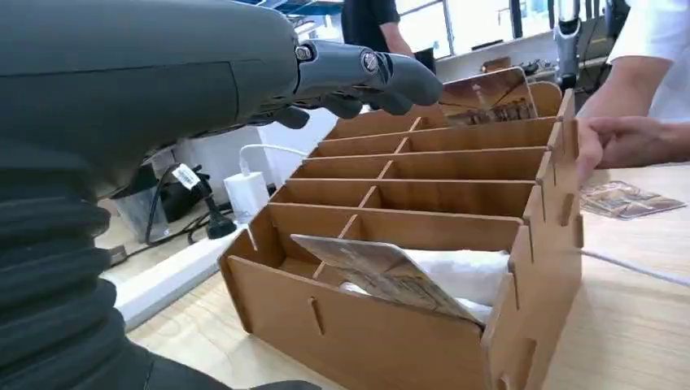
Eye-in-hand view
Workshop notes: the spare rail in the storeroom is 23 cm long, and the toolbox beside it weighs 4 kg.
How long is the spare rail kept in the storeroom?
The spare rail is 23 cm long.
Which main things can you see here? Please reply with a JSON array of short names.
["dark robot arm and hand", "brown slotted box", "cards", "white charger with cable", "black cables", "white bundle", "person's hands", "table", "windows"]
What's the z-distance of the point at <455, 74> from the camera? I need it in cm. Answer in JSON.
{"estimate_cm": 277.6}
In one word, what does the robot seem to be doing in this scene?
Sorting
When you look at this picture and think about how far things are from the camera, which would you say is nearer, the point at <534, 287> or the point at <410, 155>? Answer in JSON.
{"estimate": "point at <534, 287>"}
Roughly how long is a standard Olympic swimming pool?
50 metres
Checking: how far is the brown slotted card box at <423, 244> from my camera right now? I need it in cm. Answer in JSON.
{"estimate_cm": 19.8}
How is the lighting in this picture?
The scene is brightly lit, with the windows at the back looking washed out.
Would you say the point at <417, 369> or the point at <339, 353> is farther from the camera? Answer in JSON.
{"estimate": "point at <339, 353>"}
